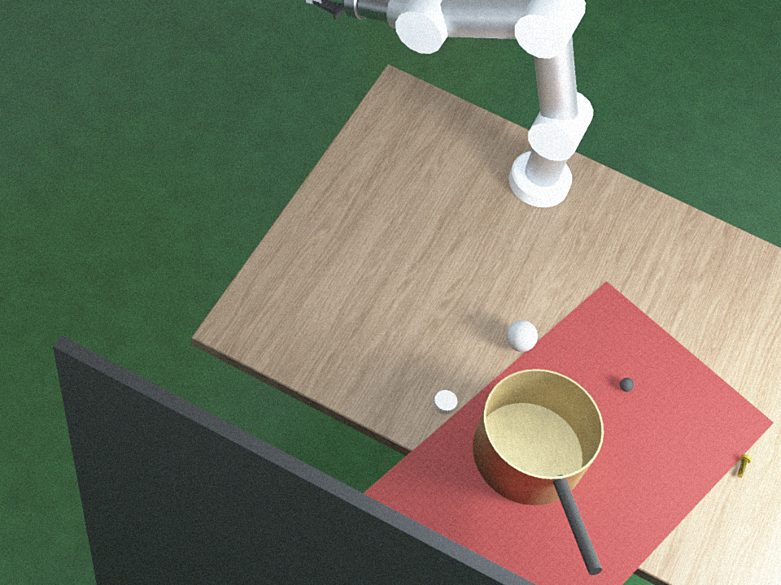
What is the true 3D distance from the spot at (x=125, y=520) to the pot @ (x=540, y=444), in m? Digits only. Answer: 0.71
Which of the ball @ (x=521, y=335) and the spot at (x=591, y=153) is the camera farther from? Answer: spot at (x=591, y=153)
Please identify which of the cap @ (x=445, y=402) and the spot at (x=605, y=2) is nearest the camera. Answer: cap @ (x=445, y=402)
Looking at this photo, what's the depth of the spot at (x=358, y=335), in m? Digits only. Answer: 2.22
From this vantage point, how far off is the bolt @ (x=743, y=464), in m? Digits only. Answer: 2.17
